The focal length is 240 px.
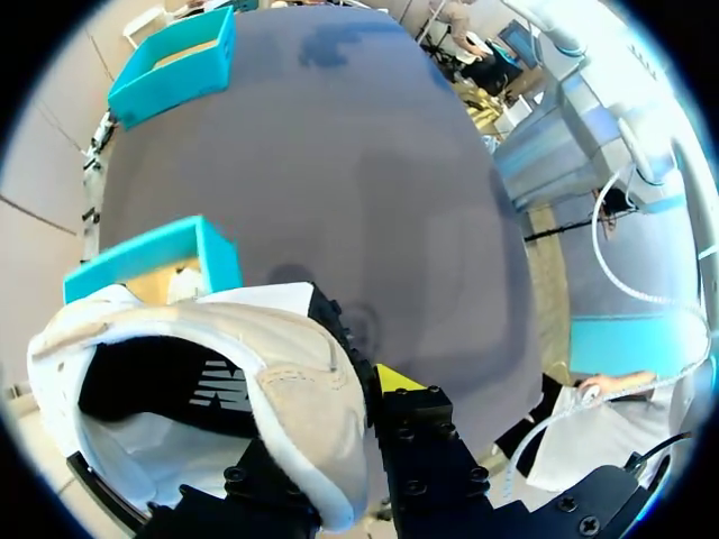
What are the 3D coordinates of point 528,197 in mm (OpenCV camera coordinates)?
(697, -319, 746)

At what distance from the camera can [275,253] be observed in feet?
1.189

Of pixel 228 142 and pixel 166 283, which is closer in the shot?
pixel 166 283

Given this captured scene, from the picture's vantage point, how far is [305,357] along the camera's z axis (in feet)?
0.255

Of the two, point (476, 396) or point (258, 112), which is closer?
point (258, 112)

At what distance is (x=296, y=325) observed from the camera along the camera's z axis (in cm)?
8.9

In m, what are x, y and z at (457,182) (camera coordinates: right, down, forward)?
(0.225, -0.208, 0.470)

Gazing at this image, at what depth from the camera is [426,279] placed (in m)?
0.421

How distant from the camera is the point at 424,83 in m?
0.502

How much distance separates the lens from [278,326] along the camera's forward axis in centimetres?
8.3

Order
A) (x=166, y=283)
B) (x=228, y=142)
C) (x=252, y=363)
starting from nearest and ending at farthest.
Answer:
(x=252, y=363)
(x=166, y=283)
(x=228, y=142)

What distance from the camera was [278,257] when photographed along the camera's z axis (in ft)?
1.190

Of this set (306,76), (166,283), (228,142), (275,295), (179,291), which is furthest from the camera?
(306,76)

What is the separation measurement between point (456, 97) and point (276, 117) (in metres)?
0.536

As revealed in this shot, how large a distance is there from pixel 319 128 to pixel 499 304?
0.534 m

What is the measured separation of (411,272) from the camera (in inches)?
16.34

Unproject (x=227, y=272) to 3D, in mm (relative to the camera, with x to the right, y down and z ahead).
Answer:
(-173, -4, 284)

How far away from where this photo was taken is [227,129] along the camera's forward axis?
1.181 feet

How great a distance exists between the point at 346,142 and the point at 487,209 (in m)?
0.348

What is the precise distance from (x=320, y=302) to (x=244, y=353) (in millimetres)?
59

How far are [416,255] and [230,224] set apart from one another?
0.328 m

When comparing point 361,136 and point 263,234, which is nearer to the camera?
point 263,234

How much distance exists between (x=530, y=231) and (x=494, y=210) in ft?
4.904
